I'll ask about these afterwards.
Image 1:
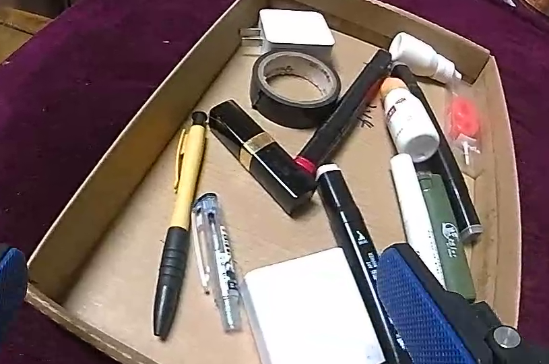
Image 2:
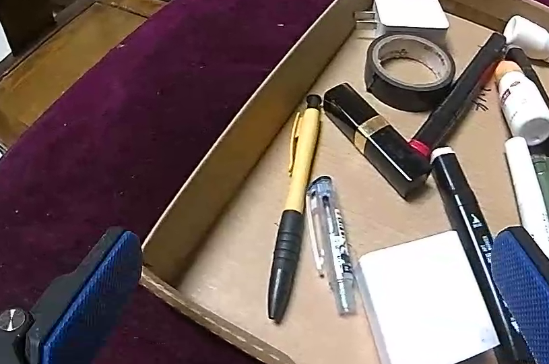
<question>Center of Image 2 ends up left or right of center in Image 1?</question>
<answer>left</answer>
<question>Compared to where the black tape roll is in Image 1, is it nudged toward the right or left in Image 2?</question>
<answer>right</answer>
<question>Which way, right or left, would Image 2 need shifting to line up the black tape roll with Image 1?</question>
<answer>left</answer>
